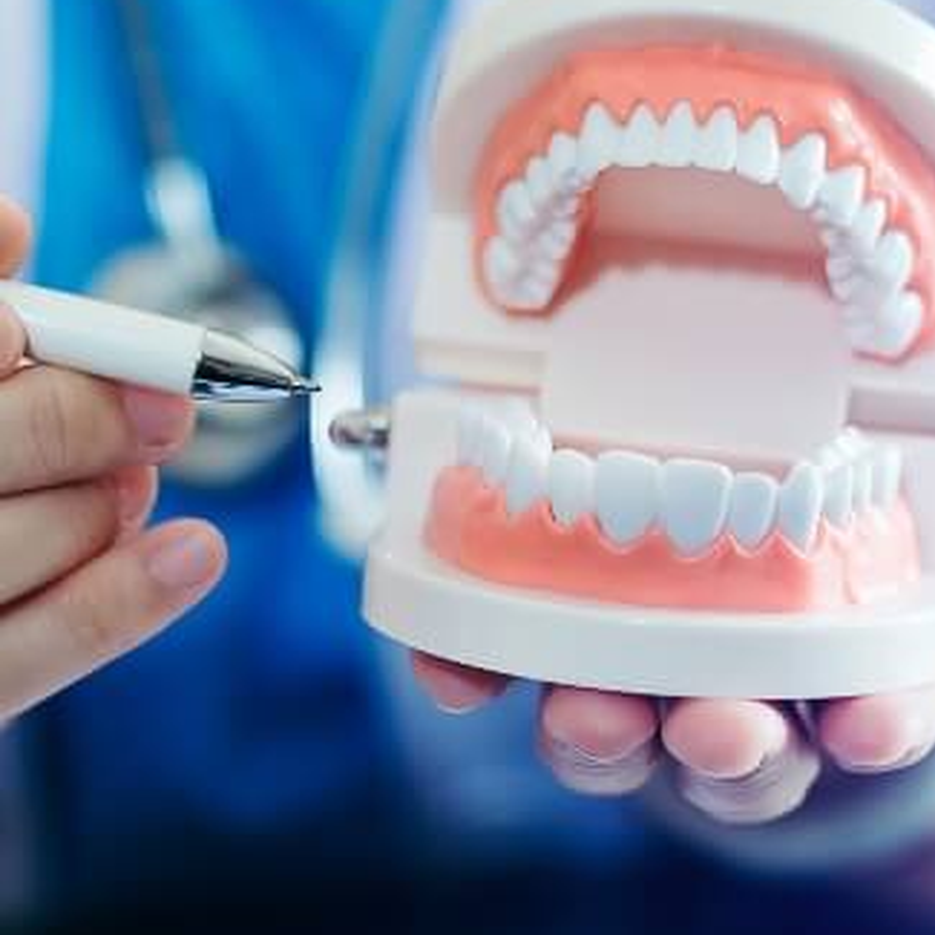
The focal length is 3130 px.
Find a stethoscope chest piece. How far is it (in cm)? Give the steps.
Pixel: (220, 309)
Opposite edges: (168, 243), (260, 473)
Size in the image = √((260 - 168)² + (473 - 243)²) = 248 px
Physical size ≈ 4.8 cm
Distance = focal length · physical size / size in the image = 3130 · 4.8 / 248 = 60.6 cm
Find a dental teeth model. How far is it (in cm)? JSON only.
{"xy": [700, 338], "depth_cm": 46.6}
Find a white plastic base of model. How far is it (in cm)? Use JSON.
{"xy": [666, 634], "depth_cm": 41.9}
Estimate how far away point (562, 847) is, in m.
0.659
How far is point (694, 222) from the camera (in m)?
0.462
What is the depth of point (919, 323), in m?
0.452
